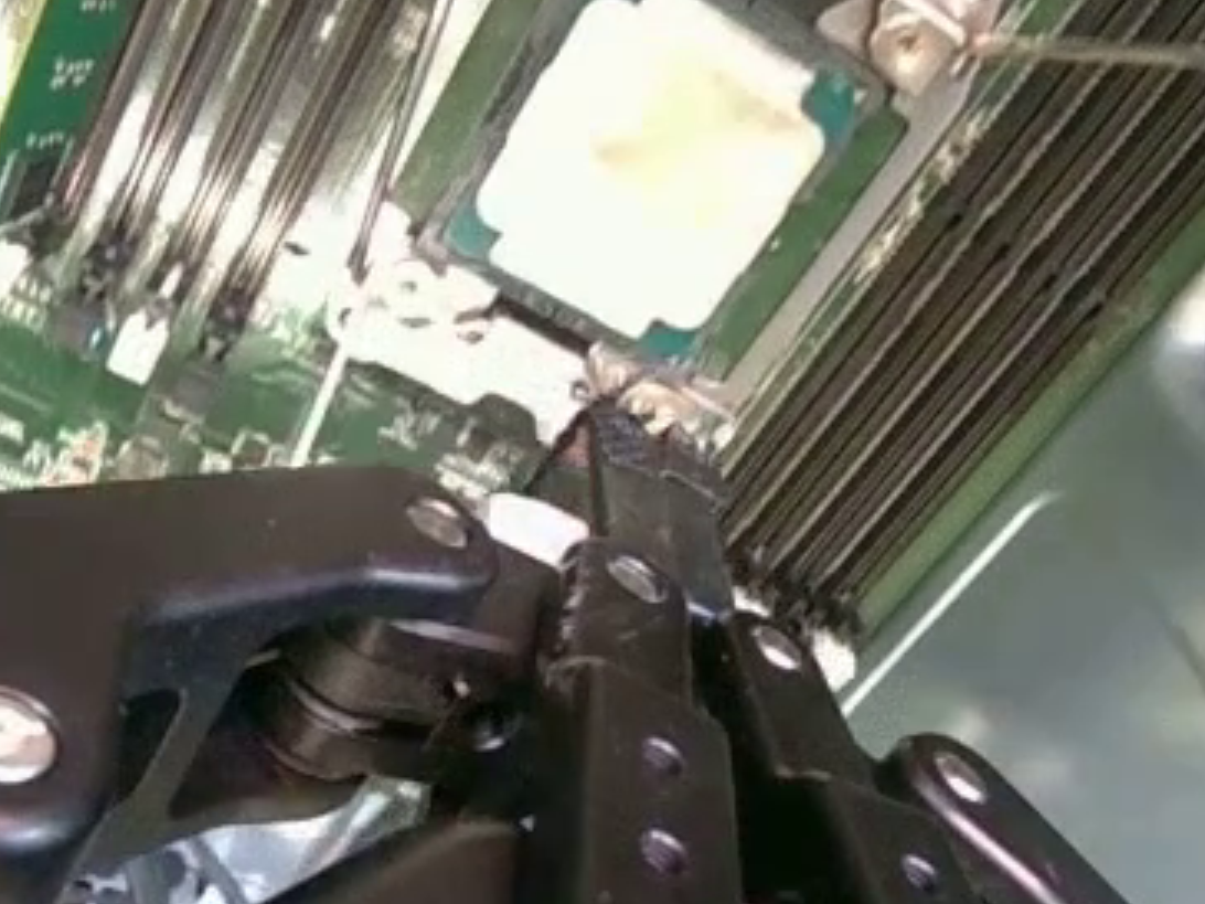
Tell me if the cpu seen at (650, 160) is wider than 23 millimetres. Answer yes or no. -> Yes
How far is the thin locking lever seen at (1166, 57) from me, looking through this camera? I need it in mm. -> The depth is 196 millimetres.
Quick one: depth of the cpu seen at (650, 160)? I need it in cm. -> Looks like 19.9 centimetres.
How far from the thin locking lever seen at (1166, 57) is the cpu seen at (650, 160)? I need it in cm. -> That's roughly 7.9 centimetres.
